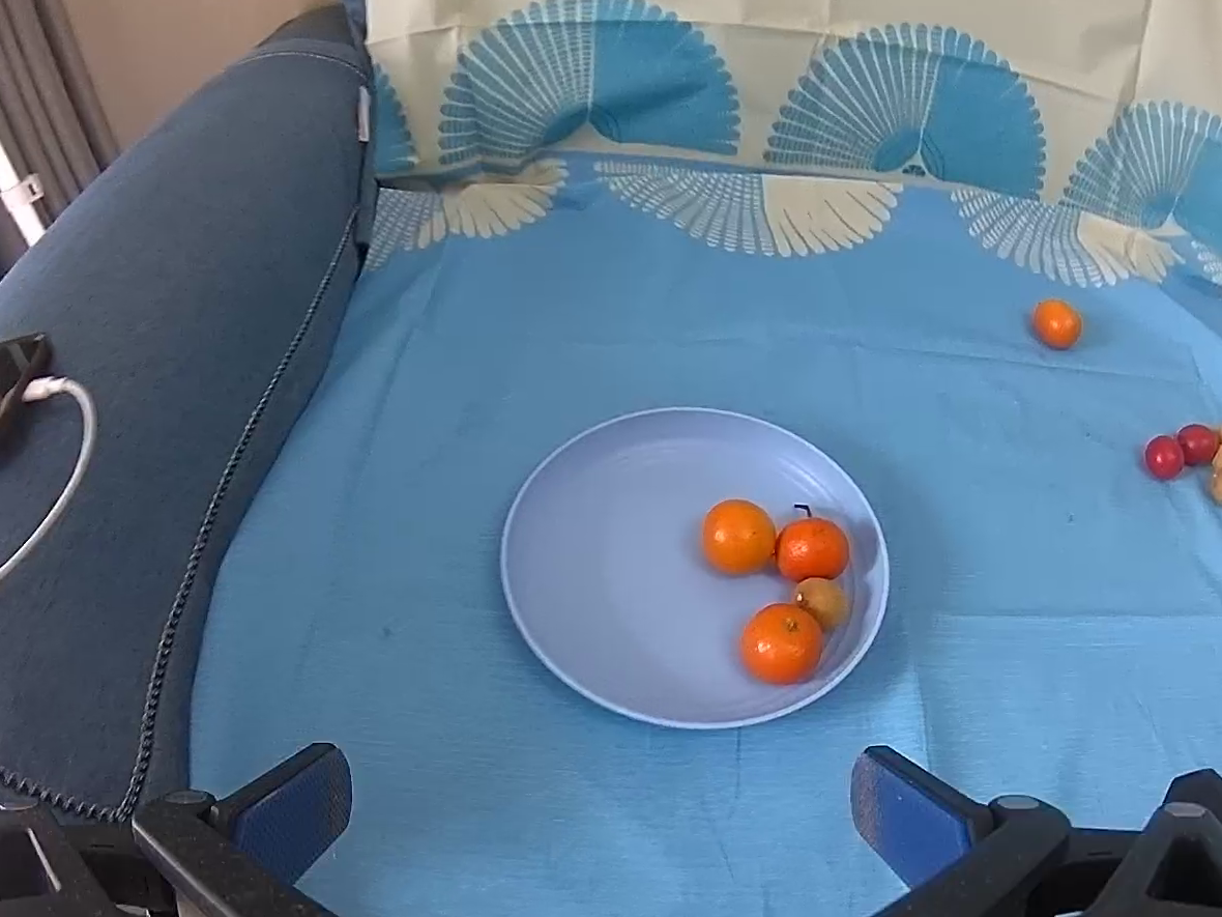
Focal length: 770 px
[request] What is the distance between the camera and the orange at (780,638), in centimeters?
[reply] 34.5 centimeters.
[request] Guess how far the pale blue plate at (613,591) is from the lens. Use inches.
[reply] 15.4 inches.
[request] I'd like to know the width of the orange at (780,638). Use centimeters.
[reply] 3.8 centimeters.
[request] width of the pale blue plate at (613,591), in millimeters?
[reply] 194 millimeters.
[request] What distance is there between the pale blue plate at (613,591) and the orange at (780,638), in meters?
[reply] 0.091 meters.
